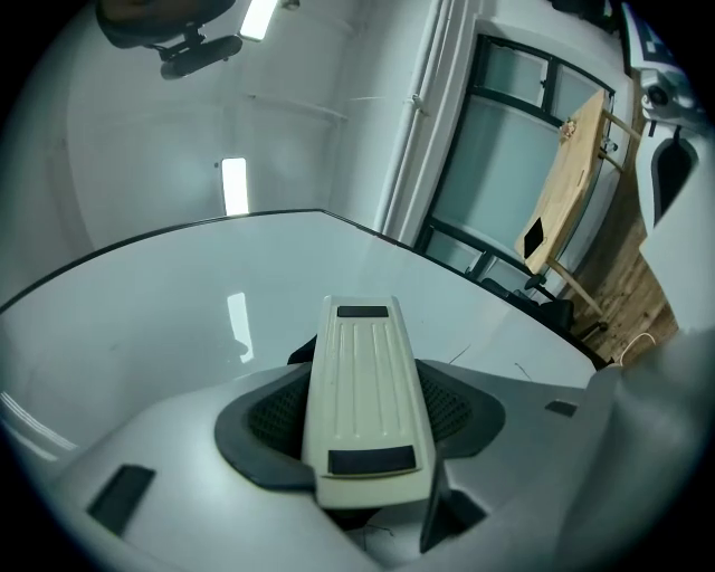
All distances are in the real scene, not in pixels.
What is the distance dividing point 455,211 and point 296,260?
7.325 ft

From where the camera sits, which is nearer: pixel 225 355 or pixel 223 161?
pixel 225 355

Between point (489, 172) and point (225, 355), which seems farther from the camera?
point (489, 172)

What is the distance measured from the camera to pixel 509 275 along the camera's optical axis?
1.717 meters

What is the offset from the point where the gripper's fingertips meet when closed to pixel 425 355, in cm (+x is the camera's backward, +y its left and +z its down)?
(-3.1, -5.3, 1.2)

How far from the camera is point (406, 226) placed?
77.94 inches

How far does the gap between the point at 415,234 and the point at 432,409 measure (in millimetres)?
2240

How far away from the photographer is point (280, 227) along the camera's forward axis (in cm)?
30.7

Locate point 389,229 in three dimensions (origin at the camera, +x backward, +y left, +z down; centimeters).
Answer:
(-176.7, -33.8, -59.8)

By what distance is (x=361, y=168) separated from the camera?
1784 mm

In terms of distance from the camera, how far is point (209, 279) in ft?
0.476

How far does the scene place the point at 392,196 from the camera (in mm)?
1482

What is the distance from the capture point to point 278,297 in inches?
6.15

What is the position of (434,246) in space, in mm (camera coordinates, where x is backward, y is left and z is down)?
(-2157, -1035, -520)

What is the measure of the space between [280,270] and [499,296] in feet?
1.351

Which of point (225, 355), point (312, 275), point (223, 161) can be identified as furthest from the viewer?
point (223, 161)

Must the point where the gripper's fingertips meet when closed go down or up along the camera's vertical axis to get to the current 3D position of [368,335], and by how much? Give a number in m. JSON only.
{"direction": "up", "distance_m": 0.024}

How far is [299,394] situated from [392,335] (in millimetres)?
58

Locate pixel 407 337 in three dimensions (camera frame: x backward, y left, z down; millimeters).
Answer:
(-94, -29, 32)

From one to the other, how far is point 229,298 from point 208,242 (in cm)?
14.2

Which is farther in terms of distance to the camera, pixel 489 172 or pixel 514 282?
pixel 514 282

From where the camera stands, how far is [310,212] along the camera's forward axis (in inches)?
17.63

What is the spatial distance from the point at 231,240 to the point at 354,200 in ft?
6.765

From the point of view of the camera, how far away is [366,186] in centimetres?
184.0

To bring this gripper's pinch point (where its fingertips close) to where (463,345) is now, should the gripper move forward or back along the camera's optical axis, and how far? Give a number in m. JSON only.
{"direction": "forward", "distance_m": 0.052}

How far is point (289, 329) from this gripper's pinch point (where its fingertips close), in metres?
0.070

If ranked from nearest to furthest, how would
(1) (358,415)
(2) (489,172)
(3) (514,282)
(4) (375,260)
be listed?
1. (1) (358,415)
2. (4) (375,260)
3. (2) (489,172)
4. (3) (514,282)
